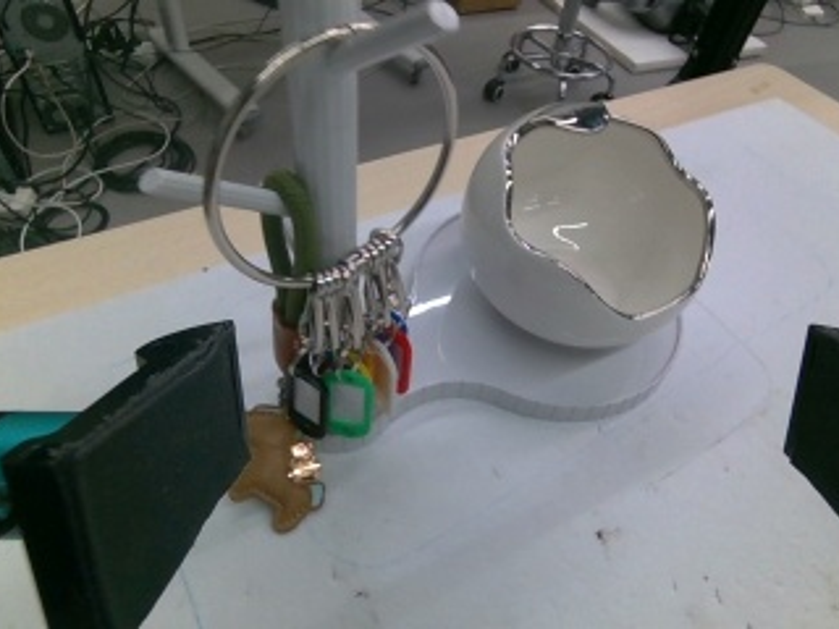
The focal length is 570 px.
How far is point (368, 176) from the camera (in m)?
0.451
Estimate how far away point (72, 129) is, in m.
1.243
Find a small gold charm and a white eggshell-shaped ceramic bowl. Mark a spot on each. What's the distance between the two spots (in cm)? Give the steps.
Small gold charm: pixel (279, 478), depth ≈ 25.7 cm
White eggshell-shaped ceramic bowl: pixel (588, 213), depth ≈ 34.6 cm
Gap in the image plane ≈ 21.0 cm
Depth gap = 34.6 - 25.7 = 8.9 cm
Distance = sqrt(gap in the image plane^2 + depth gap^2) = sqrt(21.0^2 + 8.9^2) = 22.8 cm
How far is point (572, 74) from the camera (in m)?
1.670
